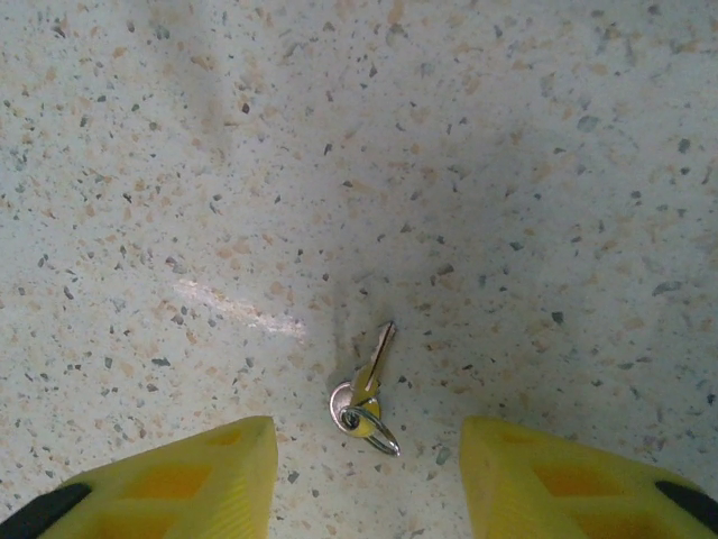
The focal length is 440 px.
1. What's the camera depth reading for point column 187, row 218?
4.4 inches.
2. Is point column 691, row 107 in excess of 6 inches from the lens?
No.
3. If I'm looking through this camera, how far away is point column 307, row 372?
4.4 inches.
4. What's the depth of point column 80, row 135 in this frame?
4.5 inches.
